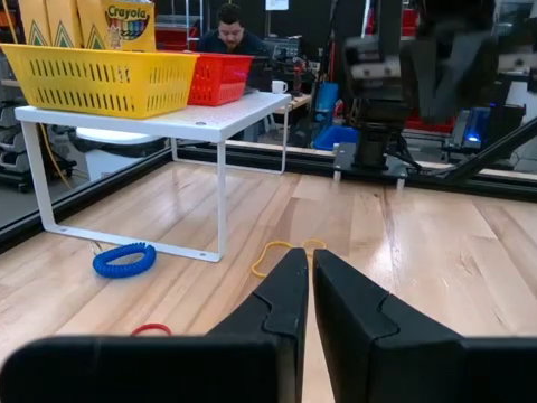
farther from viewpoint the red basket at pixel 222,68 vs the blue coil: The red basket
distance the blue coil at pixel 110,270 to the red basket at pixel 222,68: 24.7 centimetres
the blue coil tip-to-tip length: 5.6 centimetres
